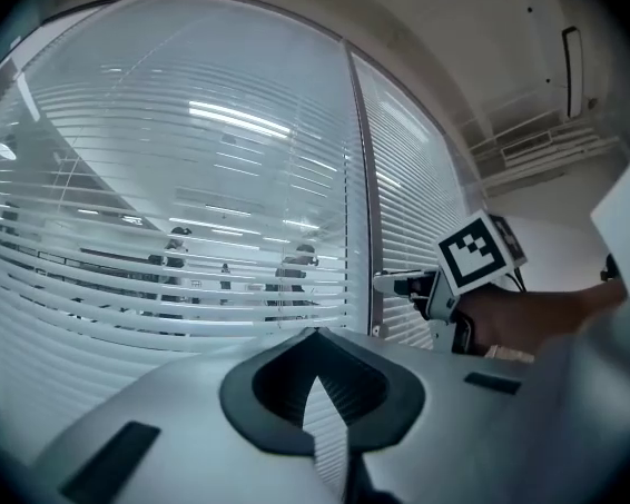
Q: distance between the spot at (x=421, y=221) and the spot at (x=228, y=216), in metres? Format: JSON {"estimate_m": 0.494}
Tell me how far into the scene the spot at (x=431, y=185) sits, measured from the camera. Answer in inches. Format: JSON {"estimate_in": 21.6}
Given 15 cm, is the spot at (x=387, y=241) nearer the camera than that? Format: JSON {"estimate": false}
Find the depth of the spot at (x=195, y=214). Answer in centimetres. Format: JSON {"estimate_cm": 18.3}
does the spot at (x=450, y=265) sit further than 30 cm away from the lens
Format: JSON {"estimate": false}
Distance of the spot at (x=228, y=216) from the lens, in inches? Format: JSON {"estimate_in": 8.0}
